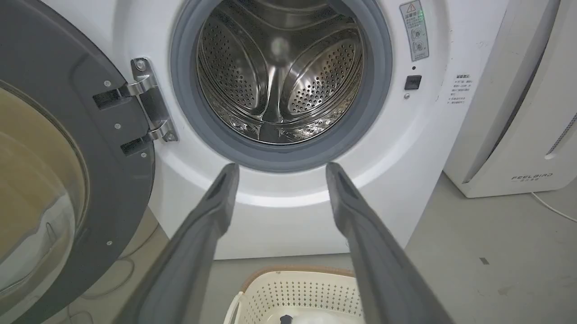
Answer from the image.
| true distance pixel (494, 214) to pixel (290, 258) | 68.9 cm |
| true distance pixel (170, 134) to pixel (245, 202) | 20.1 cm |
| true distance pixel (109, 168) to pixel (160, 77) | 15.4 cm |
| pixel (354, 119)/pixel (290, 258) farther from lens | pixel (290, 258) |
